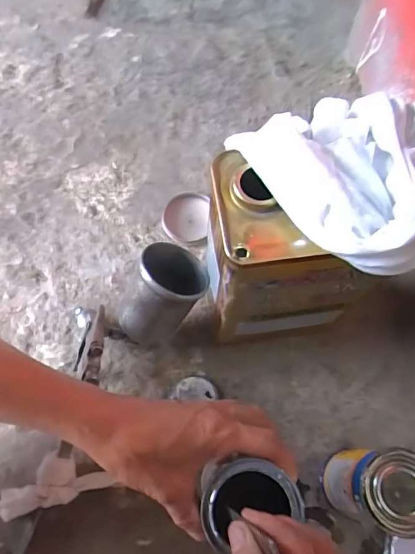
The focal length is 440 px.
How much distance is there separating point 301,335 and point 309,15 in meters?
0.562

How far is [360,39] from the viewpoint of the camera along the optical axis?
680 mm

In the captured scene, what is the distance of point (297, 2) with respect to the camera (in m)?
0.800

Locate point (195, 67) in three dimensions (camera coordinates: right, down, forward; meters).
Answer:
(-0.022, -0.334, 0.741)

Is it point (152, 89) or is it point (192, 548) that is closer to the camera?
point (192, 548)

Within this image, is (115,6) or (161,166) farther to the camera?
(115,6)

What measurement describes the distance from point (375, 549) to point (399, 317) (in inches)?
10.80

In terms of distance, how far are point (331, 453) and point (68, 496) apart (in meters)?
0.307

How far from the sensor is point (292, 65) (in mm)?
750

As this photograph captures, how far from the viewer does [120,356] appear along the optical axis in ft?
1.826

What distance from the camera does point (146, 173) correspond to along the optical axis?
0.668m

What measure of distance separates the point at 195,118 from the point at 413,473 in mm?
561

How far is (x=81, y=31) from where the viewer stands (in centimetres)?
80.5

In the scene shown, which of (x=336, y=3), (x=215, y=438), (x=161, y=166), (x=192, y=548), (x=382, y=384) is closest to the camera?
(x=215, y=438)

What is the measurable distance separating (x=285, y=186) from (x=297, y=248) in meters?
0.050

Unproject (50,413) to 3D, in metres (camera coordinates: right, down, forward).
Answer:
(-0.105, 0.092, 0.284)

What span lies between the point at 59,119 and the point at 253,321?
47.0 cm

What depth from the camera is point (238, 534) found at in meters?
0.251

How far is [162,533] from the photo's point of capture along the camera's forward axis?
18.66 inches

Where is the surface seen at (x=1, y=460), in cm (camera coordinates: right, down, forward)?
(-24.9, 22.3, 50.4)

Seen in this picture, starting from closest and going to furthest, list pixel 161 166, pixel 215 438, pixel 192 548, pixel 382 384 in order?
pixel 215 438
pixel 192 548
pixel 382 384
pixel 161 166

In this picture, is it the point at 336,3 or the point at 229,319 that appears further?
the point at 336,3

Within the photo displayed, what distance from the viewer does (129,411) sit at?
0.307 metres
